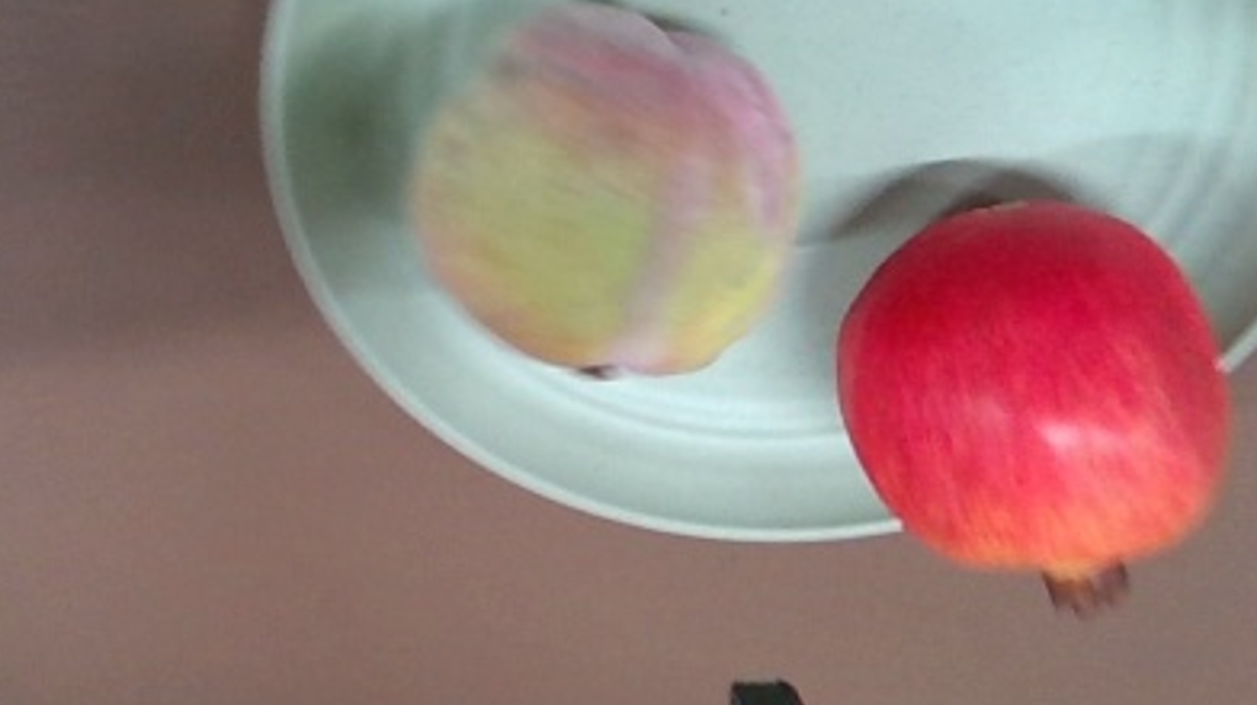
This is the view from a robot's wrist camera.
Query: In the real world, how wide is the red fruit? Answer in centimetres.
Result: 7.8 centimeters
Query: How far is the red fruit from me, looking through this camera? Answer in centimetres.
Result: 24.0 centimeters
